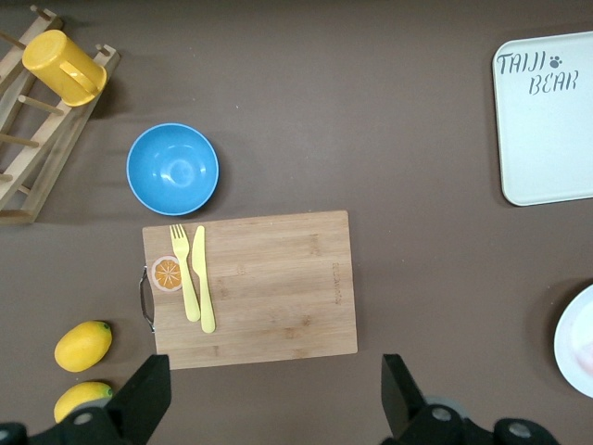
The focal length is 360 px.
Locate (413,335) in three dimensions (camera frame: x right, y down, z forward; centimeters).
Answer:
(19.4, 18.4, 60.6)

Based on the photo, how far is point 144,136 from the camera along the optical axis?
1.715 feet

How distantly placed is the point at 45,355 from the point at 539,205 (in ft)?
2.825

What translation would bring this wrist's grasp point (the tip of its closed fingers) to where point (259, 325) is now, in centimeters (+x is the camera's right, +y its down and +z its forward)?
(-5.4, 9.9, 41.7)

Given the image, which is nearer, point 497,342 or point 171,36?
point 171,36

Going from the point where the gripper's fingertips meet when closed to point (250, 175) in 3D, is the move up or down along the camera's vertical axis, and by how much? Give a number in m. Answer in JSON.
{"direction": "up", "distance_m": 0.144}

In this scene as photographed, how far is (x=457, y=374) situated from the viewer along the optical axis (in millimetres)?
613

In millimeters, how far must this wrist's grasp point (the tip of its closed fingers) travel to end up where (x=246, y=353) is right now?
451

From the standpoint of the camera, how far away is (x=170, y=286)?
570 mm

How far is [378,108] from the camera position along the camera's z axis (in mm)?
579

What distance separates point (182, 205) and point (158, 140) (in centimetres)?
10.3

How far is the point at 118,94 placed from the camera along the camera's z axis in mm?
566

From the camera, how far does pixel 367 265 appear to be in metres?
0.596

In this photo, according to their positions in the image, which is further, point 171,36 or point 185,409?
point 185,409

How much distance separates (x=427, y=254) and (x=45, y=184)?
0.622m

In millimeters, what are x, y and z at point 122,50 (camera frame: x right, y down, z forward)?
(-278, -277, 561)

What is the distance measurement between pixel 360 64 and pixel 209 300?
17.68 inches

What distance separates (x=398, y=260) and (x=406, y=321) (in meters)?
0.104

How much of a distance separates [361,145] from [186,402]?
520 mm

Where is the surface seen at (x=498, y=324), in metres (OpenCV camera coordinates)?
(0.340, 0.167, 0.609)

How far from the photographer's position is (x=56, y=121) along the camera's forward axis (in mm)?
510

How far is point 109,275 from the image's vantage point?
1.920 feet

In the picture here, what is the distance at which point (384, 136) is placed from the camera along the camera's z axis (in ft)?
1.910

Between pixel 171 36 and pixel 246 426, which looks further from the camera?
pixel 246 426

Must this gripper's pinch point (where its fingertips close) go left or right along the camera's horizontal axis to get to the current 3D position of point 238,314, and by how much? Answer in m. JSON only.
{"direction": "left", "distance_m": 0.088}
